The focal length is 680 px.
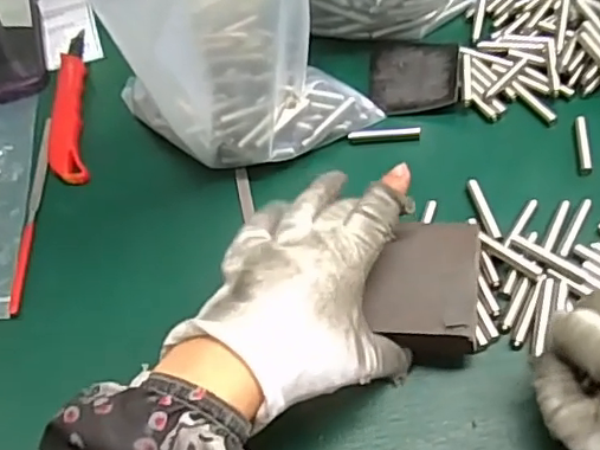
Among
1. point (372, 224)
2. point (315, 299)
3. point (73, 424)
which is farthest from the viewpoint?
point (372, 224)

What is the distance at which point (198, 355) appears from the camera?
287 millimetres

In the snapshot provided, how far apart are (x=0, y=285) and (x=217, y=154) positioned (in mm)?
149

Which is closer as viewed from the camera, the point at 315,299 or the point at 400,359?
the point at 315,299

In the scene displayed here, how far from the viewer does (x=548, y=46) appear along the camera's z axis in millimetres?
485

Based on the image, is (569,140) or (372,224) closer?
(372,224)

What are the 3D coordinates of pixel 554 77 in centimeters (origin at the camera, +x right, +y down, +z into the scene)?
(18.2, -10.5, 46.9)

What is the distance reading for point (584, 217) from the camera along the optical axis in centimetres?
39.8

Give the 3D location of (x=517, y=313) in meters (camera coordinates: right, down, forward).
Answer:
(0.122, 0.049, 0.364)

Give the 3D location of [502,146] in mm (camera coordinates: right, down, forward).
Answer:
(139, -54, 453)

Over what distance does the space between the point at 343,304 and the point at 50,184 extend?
25.0 cm

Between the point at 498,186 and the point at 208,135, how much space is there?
18.6 centimetres

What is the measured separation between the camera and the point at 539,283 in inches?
14.55

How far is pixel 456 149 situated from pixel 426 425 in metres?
0.198

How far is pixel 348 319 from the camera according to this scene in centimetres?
31.7

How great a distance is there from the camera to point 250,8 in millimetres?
371

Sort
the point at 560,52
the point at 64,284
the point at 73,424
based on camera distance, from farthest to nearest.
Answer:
the point at 560,52 → the point at 64,284 → the point at 73,424

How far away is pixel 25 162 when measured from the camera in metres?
0.490

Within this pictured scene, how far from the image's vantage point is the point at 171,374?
28.1 cm

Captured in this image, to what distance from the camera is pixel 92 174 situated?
479 millimetres

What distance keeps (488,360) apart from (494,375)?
0.036 ft

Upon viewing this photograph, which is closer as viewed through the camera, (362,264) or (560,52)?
(362,264)

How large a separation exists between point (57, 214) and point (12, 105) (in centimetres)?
11.5
